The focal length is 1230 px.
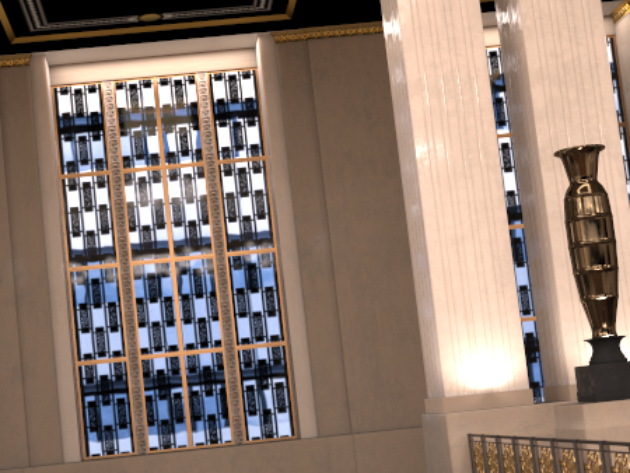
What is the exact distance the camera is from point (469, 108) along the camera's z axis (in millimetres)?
10516

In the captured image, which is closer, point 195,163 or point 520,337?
point 520,337

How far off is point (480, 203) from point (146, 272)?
26.0ft

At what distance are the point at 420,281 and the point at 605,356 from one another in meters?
2.12

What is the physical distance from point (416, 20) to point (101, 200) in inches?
315

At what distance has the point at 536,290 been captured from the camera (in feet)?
35.8

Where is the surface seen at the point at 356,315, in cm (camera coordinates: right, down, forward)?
(56, 108, 1693)

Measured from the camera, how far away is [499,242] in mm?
10374

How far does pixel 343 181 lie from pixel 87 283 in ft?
12.7

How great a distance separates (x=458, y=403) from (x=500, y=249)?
132 cm

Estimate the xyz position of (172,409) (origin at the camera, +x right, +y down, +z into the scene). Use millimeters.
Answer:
(-1989, 2423, 17106)

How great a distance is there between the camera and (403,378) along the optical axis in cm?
1688

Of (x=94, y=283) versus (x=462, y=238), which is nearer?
(x=462, y=238)

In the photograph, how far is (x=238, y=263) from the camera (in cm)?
1751

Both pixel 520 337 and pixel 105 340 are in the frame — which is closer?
pixel 520 337

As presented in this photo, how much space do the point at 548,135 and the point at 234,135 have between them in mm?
7883

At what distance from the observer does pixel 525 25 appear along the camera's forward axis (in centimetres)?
1067

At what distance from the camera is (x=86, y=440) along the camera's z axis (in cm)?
1691

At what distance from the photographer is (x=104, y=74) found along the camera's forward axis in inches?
695

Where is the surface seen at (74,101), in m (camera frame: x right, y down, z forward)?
(-3.45, -1.94, 17.59)

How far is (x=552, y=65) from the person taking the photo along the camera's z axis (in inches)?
419
